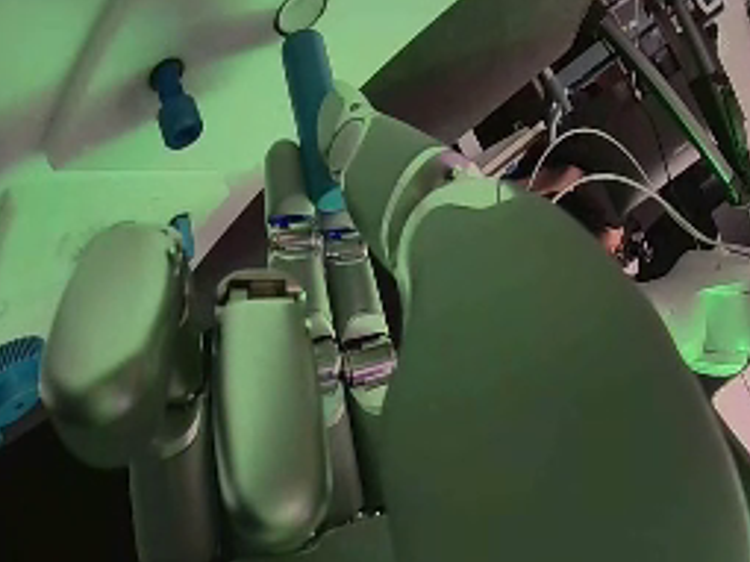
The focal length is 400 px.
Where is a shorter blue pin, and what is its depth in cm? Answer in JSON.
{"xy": [175, 104], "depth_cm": 9.8}
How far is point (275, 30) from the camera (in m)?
0.12
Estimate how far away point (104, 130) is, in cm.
10.0
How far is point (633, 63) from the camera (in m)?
0.50
